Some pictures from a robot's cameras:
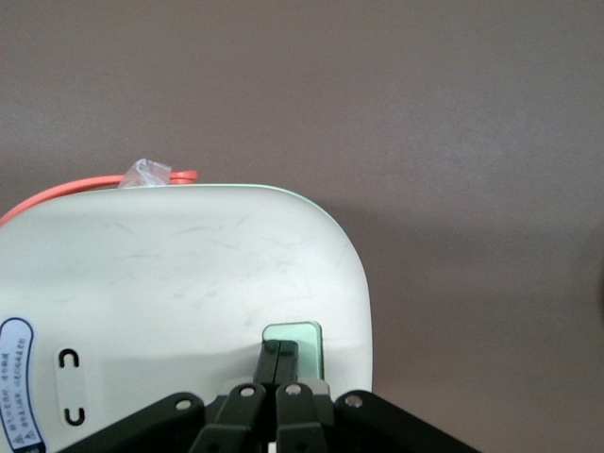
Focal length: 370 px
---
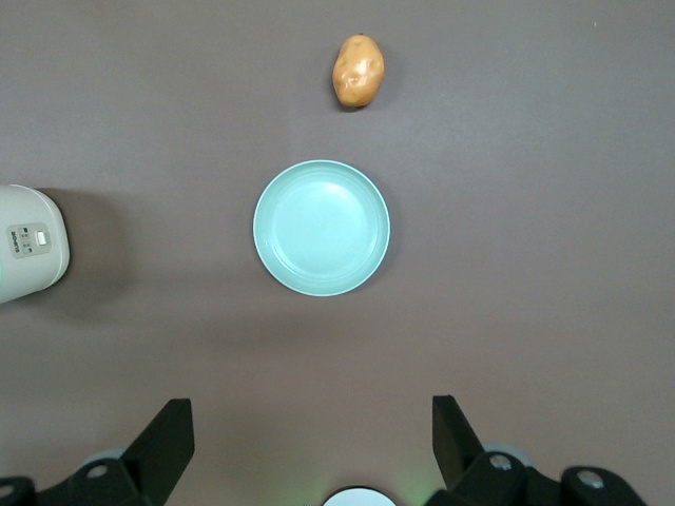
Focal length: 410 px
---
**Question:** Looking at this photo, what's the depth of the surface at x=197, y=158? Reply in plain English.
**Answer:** Somewhere near 601 millimetres.

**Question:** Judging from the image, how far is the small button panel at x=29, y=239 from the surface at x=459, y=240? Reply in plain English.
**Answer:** It's about 596 millimetres.

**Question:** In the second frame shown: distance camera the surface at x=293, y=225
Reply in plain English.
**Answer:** 601 millimetres or so.

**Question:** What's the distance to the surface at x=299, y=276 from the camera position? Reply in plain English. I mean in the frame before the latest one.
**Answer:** Looks like 153 millimetres.

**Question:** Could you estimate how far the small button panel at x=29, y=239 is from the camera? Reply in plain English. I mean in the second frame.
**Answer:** I'd estimate 536 millimetres.

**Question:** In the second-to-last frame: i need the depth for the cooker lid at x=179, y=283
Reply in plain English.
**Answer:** Maybe 150 millimetres.

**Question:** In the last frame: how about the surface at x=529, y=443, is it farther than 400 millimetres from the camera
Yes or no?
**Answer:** yes

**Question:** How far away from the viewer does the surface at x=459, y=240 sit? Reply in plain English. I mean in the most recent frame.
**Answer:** Depth: 607 millimetres.

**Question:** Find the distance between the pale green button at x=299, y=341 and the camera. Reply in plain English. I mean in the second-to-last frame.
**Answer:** Depth: 151 millimetres.

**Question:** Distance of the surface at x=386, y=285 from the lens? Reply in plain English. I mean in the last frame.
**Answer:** Roughly 620 millimetres from the viewpoint.

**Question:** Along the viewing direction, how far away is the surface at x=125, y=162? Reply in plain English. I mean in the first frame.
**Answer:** Depth: 320 millimetres.

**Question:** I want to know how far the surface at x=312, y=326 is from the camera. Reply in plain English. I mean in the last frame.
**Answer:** 633 millimetres or so.

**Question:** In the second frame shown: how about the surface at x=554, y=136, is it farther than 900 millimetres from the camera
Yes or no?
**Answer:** no

